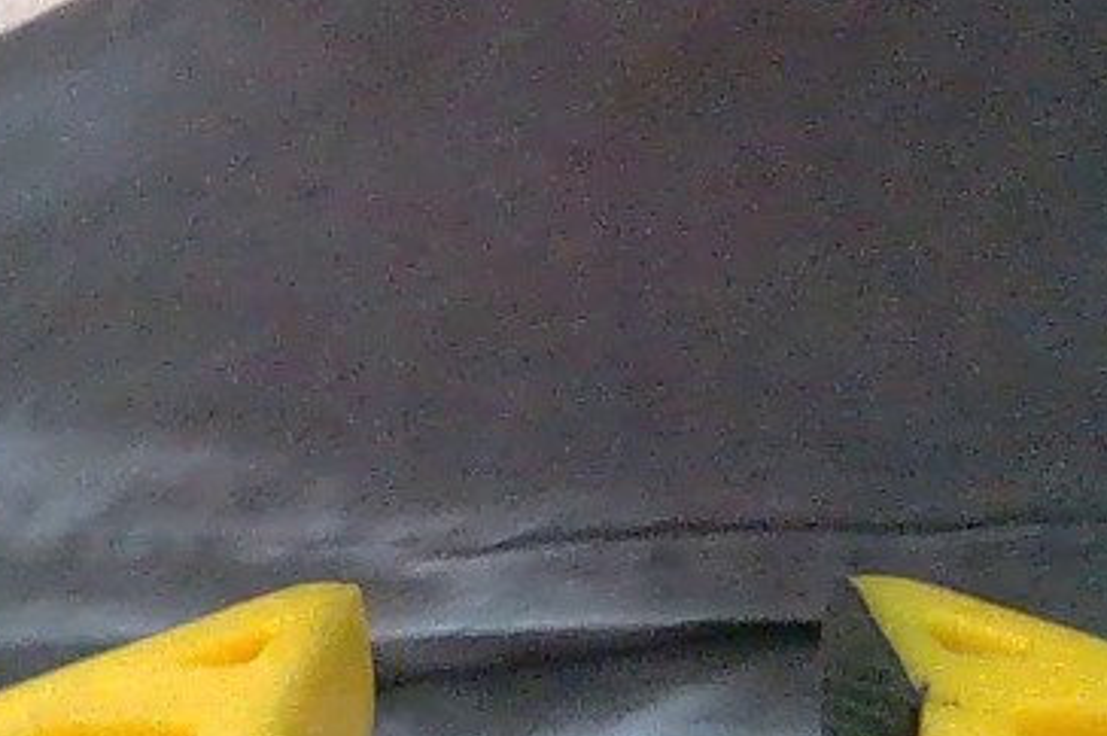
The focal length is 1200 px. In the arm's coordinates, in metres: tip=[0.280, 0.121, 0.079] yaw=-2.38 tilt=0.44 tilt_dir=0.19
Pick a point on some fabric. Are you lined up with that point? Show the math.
Fabric: pixel (834, 223)
Going straight down, the gripper lands at: (787, 350)
Offset right in the picture ≈ 0.005 m
Offset up in the picture ≈ 0.017 m
Picture right, in the arm's axes = (cos(yaw), sin(yaw)) = (cos(-2.38), sin(-2.38)) = (-0.724, -0.690)
Picture up, in the arm's axes = (-sin(yaw), cos(yaw)) = (0.690, -0.724)
Move = offset right · picture right + offset up · picture up = 0.005 · (-0.724, -0.690) + 0.017 · (0.690, -0.724) = (0.008, -0.016) m
Goal = tip + move = (0.280, 0.121) + (0.008, -0.016) = (0.288, 0.105) m
Distance to move = √(0.008² + (-0.016)²) = 0.018 m
Lined up (within 0.02 m)? 0.018 < 0.02, so yes
